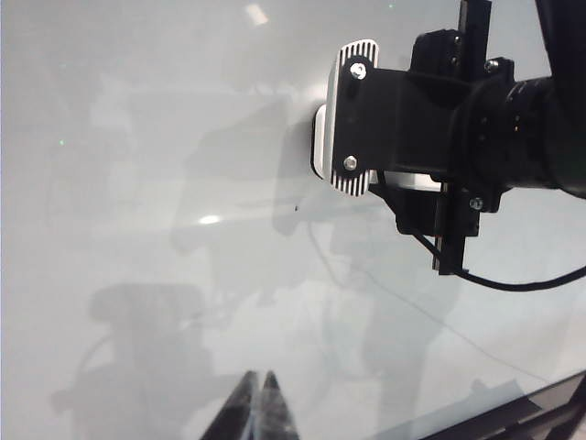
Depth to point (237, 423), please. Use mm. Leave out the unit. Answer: 80
